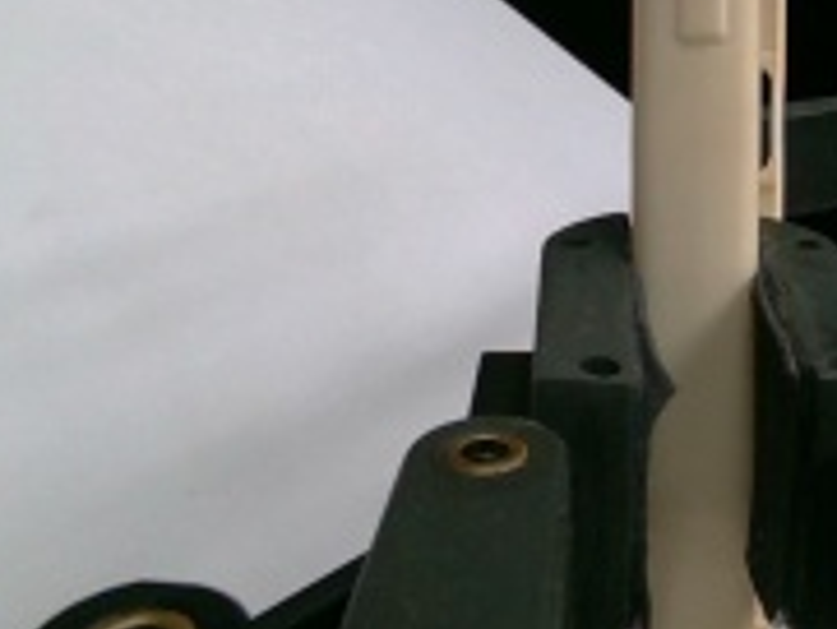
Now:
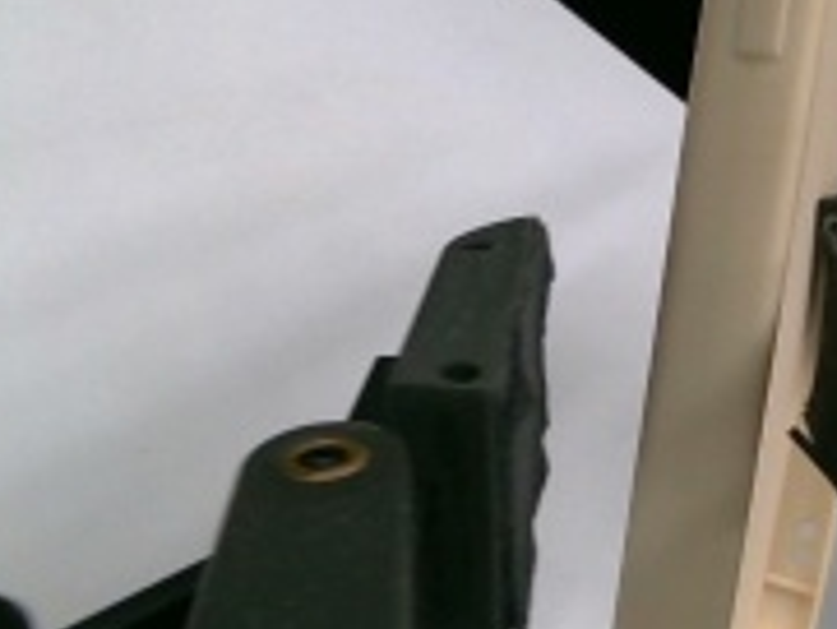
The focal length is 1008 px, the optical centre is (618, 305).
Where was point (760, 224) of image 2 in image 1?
moved
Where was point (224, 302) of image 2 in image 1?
[261, 352]
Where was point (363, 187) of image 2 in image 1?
[388, 239]
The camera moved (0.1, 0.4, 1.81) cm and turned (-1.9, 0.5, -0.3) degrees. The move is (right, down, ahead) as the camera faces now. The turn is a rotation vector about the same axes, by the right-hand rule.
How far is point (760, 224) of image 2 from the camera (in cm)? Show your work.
In image 1: it moved, so can't triangulate
Depth ~ 9.5 cm
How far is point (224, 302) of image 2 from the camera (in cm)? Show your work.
In image 1: (261, 352)
Lens distortion: small
Corrected for the turn = (261, 352) rotated by (1.9, -0.5, 0.3) degrees = (251, 317)
Parallax in x = 251 - 224 = 27 px
Pixels from centre = 251 - 618 = -367 px
Depth = (focal length * move right - pixels from centre * move ahead) / parallax = (1008 * 0.1 - (-367) * 1.81) / 27 = (100.8 - (-664.27)) / 27 = 765.07 / 27 = 28.3 cm
